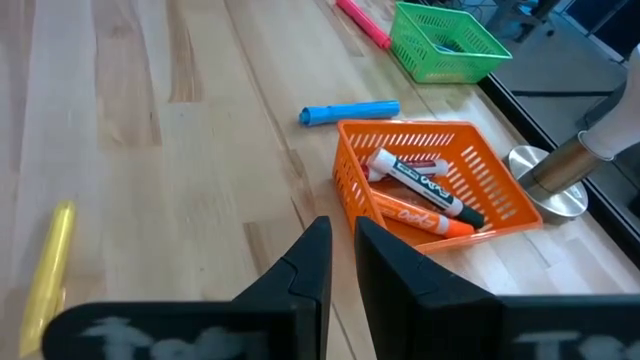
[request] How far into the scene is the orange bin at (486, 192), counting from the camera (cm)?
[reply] 29.4 cm
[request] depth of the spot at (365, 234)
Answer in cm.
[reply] 9.1 cm
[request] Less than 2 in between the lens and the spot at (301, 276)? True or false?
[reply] false
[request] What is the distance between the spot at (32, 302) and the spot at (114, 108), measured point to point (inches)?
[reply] 6.1 in
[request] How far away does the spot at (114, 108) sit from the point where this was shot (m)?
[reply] 0.263 m
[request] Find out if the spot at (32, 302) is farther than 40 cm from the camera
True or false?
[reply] false
